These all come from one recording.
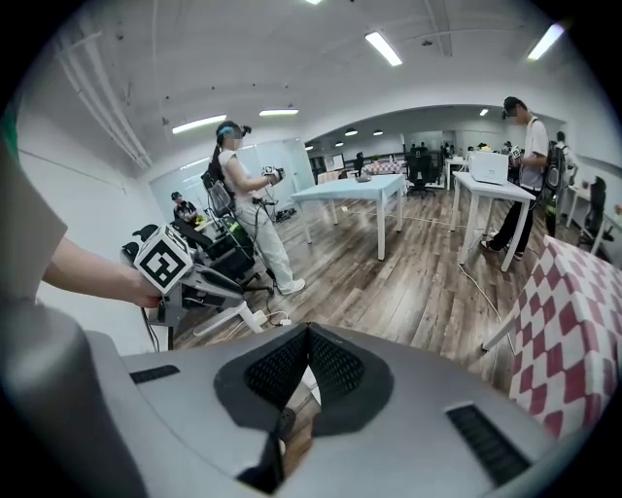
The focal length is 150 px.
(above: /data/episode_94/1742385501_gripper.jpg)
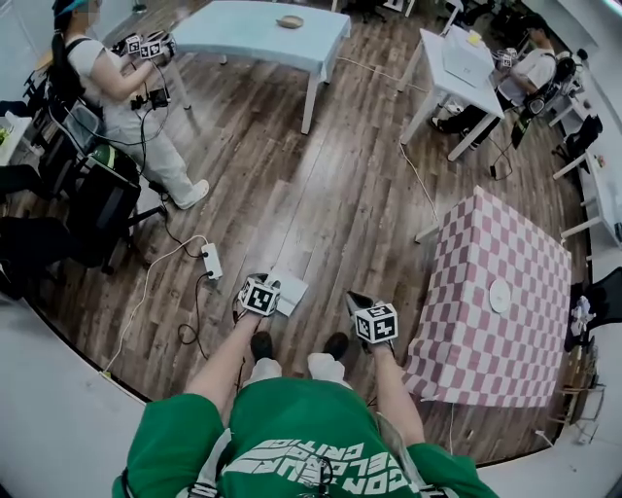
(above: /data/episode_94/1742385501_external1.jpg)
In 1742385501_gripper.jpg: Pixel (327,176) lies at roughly 3.93 m from the camera.
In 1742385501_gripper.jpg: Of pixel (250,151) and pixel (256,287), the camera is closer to pixel (256,287).
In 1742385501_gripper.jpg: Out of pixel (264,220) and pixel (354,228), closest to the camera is pixel (264,220).
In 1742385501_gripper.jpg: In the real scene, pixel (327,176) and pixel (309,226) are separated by 2.07 m, point to point.
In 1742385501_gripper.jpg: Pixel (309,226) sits 2.83 m from the camera.
